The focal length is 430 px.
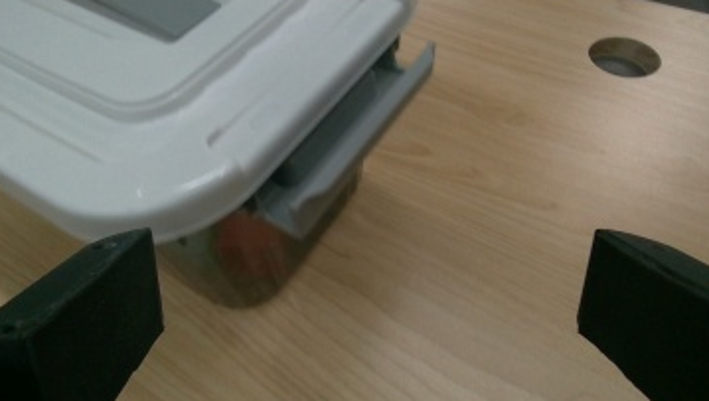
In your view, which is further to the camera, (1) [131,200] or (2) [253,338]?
(2) [253,338]

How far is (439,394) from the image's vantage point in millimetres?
204

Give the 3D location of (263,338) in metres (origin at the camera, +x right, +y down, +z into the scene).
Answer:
(-0.048, 0.073, 0.221)

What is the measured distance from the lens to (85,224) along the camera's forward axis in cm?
12.1

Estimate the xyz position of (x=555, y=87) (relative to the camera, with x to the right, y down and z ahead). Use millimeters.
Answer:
(146, -82, 322)

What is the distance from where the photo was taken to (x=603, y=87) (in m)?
0.321

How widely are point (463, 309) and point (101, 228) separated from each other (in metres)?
0.176

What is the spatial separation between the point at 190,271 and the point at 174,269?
0.010 metres

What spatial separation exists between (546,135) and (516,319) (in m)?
0.135

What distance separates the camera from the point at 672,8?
1.226 ft

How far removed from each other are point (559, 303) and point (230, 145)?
0.622ft

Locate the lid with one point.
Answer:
[115, 80]

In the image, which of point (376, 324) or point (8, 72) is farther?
point (376, 324)

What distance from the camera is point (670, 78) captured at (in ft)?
1.065

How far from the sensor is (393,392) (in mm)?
205

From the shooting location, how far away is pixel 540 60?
0.341 meters

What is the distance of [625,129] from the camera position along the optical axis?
0.976 ft

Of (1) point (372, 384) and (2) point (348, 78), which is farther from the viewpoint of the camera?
(1) point (372, 384)
